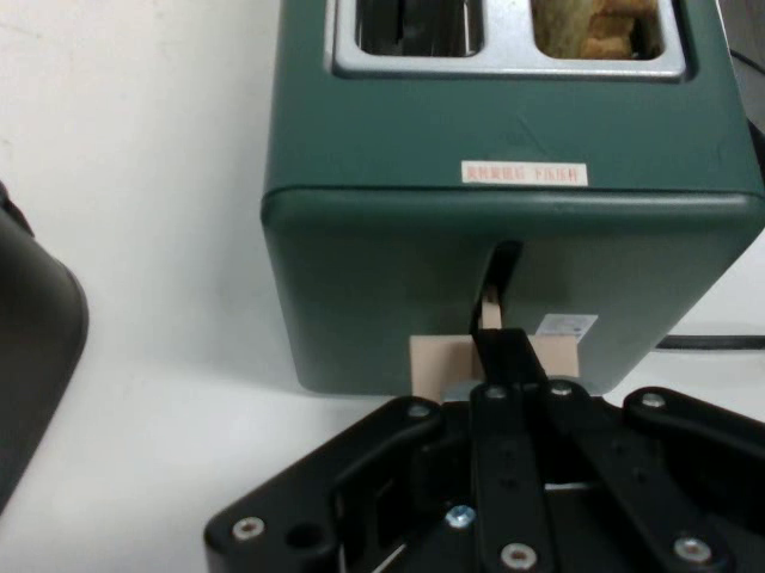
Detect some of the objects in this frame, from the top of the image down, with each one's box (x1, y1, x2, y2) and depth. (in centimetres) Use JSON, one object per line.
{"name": "bread slice", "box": [533, 0, 659, 60], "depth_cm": 20.6}
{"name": "green toaster", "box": [262, 0, 765, 394], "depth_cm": 17.8}
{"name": "black cable", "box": [0, 181, 35, 236], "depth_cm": 27.9}
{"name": "dark gray plastic object", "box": [0, 183, 87, 511], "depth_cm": 28.3}
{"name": "black cable", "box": [656, 335, 765, 351], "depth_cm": 31.5}

